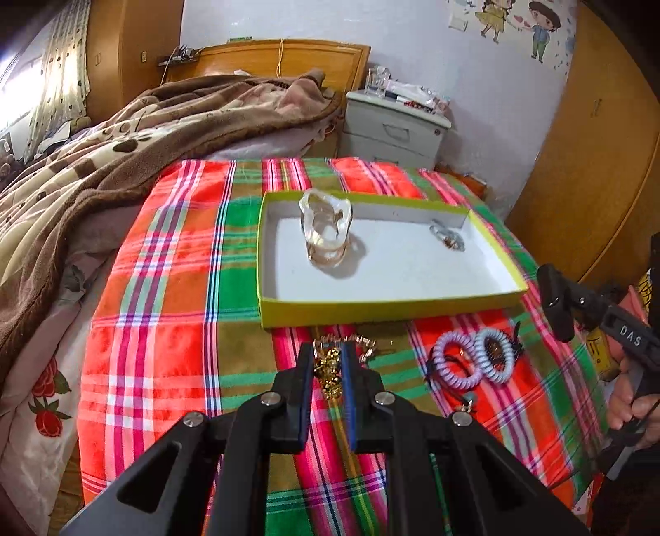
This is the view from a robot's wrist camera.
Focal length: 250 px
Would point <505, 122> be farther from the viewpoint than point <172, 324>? Yes
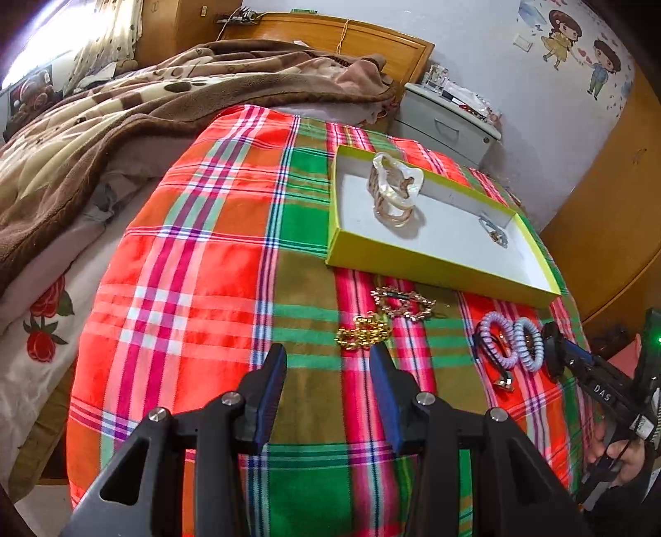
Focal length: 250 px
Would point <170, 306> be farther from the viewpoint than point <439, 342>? No
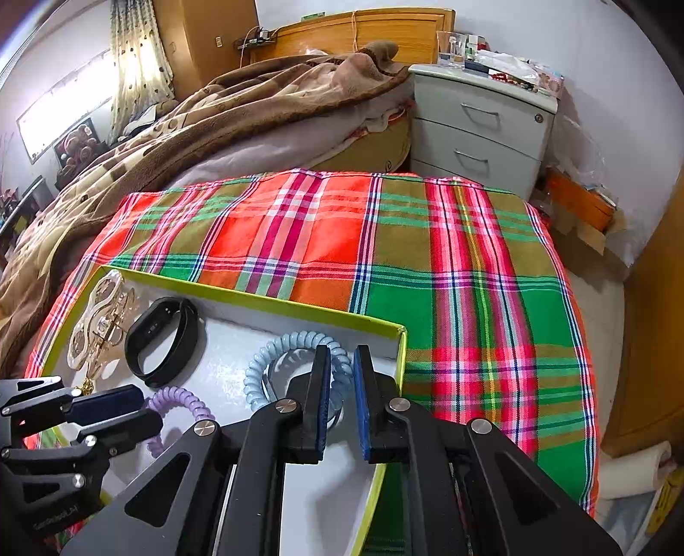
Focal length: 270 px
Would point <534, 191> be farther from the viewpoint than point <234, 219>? Yes
